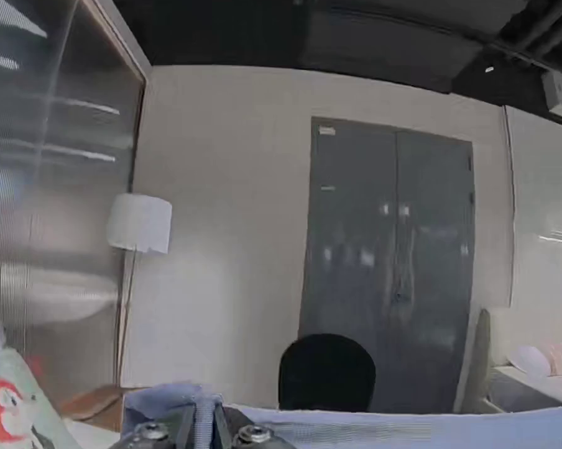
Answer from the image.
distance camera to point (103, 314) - 2.07 m
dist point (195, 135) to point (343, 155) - 1.15 m
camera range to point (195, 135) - 2.64 m
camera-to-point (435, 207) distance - 2.73 m
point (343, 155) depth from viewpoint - 2.72 m
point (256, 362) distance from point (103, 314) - 1.14 m
